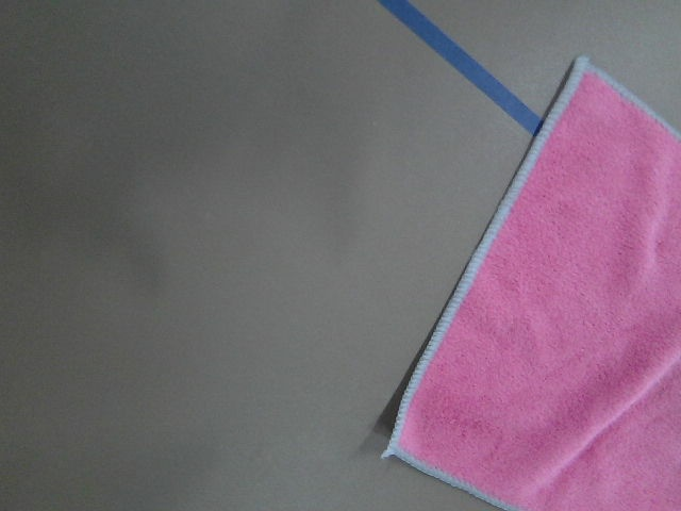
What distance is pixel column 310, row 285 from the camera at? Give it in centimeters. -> Looks like 25.2 cm.
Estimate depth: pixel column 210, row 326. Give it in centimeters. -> About 24.2 cm from the camera.
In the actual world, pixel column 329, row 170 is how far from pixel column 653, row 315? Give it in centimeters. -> Straight line: 22.1 cm.
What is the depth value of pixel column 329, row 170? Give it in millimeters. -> Pixel column 329, row 170 sits about 247 mm away.
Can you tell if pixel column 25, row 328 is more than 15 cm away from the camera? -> Yep.
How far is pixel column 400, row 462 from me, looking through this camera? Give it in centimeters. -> Roughly 27.5 cm.
